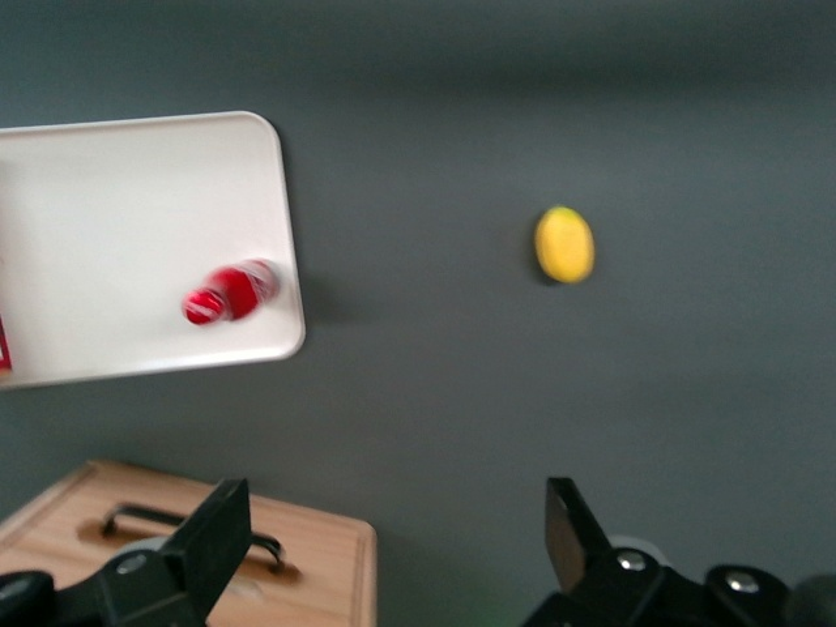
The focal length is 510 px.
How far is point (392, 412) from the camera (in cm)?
59.8
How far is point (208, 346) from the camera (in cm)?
56.4
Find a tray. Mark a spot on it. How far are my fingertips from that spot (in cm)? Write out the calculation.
Where the fingertips would meet: at (392, 487), depth ~ 15.5 cm
Tray: at (116, 222), depth ~ 53.3 cm
Forward = object depth - fingertip depth = 53.3 - 15.5 = 37.8 cm
Right of the fingertips ~ -31.8 cm
Down from the fingertips ~ -15.1 cm
Straight-line distance = sqrt(forward**2 + right**2 + down**2) = sqrt(37.8**2 + (-31.8)**2 + (-15.1)**2) = 51.7 cm
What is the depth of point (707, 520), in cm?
66.4
